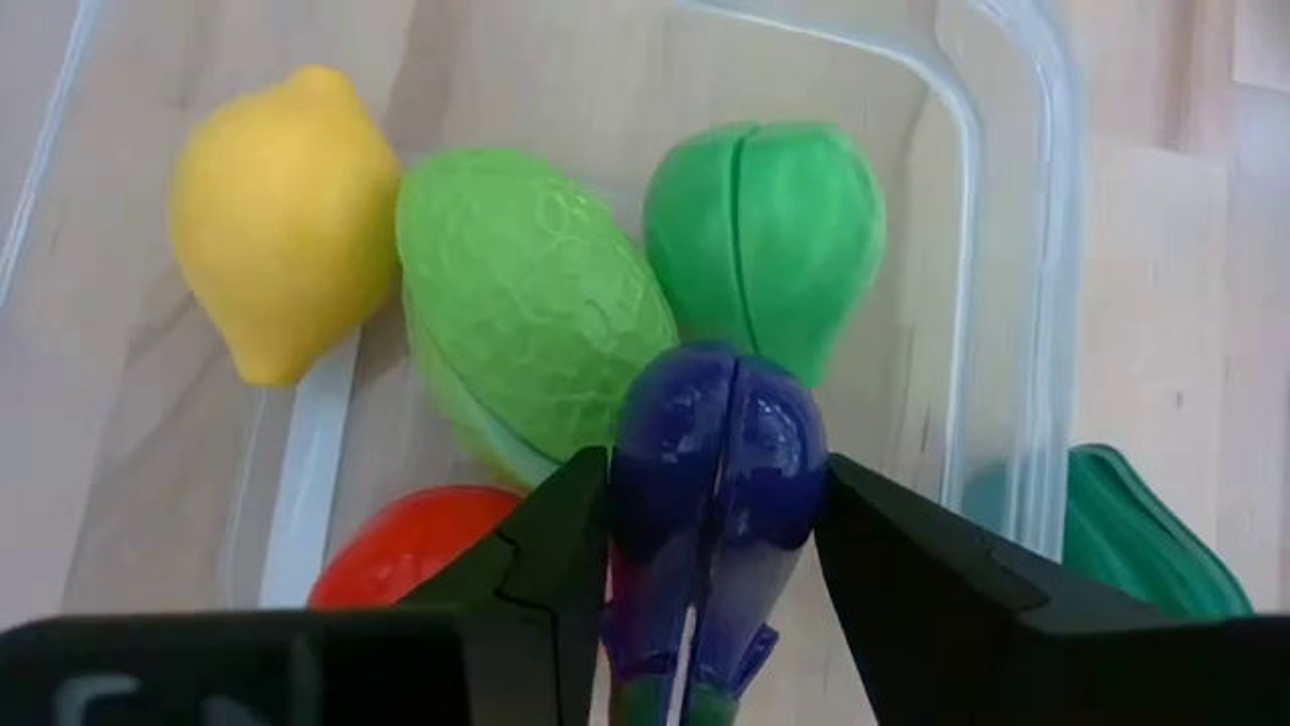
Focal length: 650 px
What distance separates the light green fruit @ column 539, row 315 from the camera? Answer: 11.7 centimeters
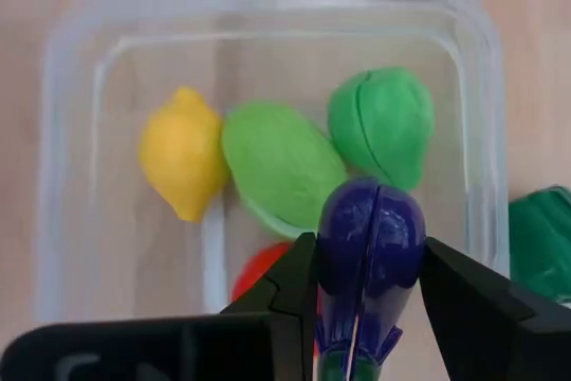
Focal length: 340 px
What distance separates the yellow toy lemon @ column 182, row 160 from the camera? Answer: 15.3 centimeters
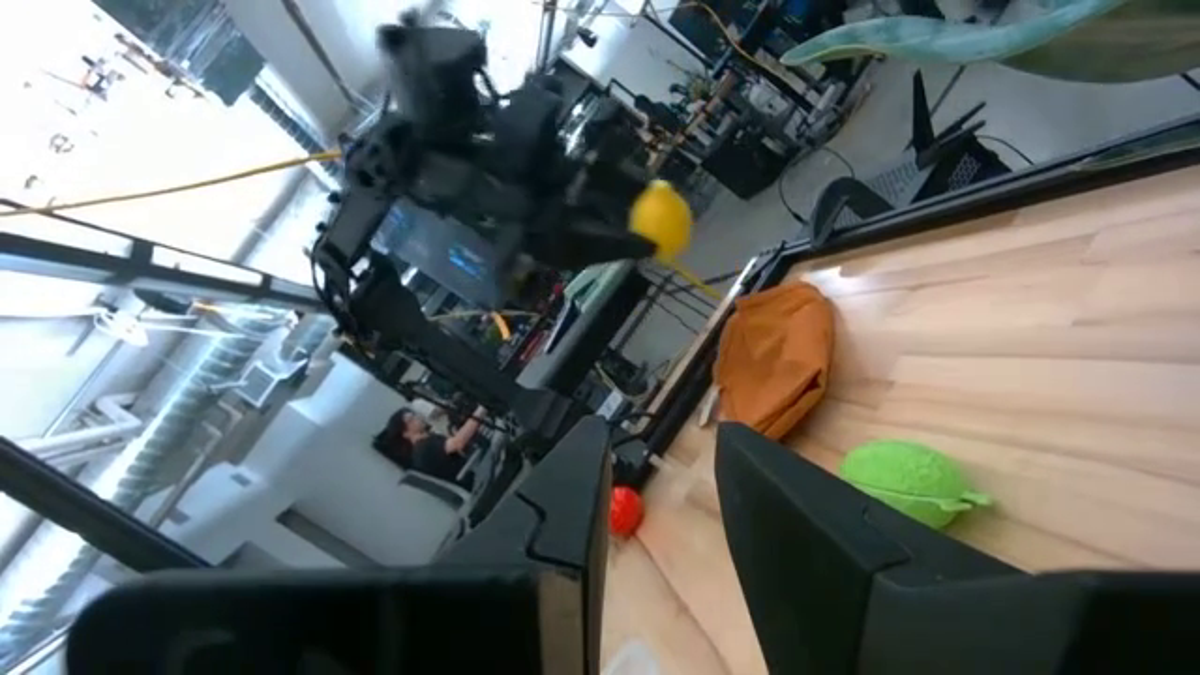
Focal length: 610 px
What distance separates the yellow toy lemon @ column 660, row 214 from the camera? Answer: 41.7 centimeters
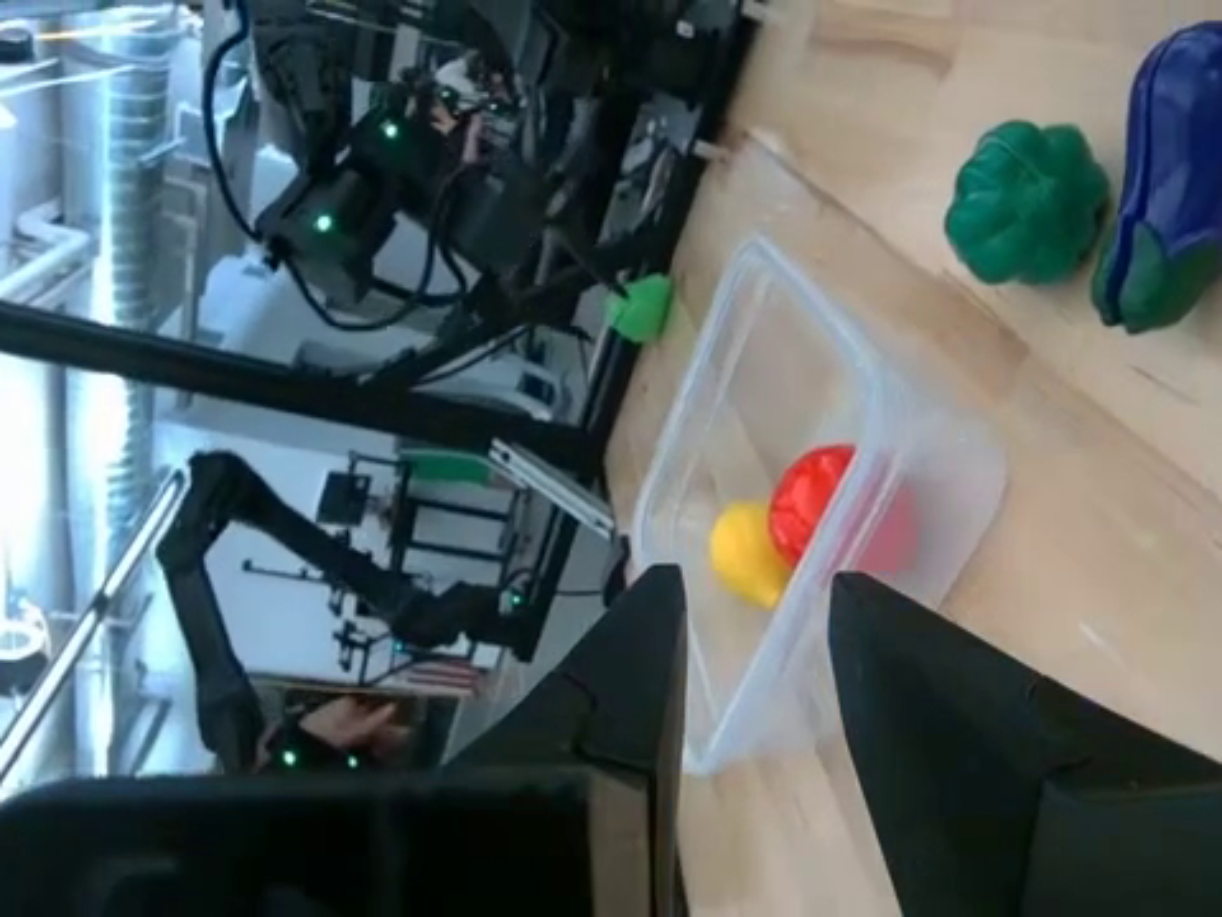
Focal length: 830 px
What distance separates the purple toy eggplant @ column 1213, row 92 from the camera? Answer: 19.3 centimeters
